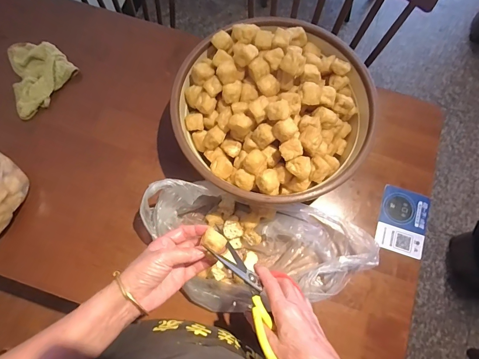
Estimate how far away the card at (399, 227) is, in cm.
61.5
